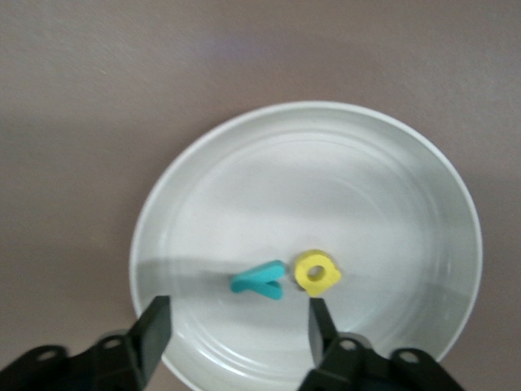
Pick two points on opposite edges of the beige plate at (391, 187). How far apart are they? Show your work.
True size ≈ 19.2 cm
Edge pixels: (130, 280), (474, 208)
Size in the image = √((474 - 130)² + (280 - 208)²) = 351 px
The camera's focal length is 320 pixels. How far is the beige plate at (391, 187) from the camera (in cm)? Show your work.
Distance = focal length · true size / size in the image = 320 · 19.2 / 351 = 17.5 cm
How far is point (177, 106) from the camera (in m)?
0.177
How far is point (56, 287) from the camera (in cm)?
20.1
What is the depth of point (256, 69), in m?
0.174
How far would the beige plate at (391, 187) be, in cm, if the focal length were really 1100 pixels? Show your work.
Distance = focal length · true size / size in the image = 1100 · 19.2 / 351 = 60.2 cm
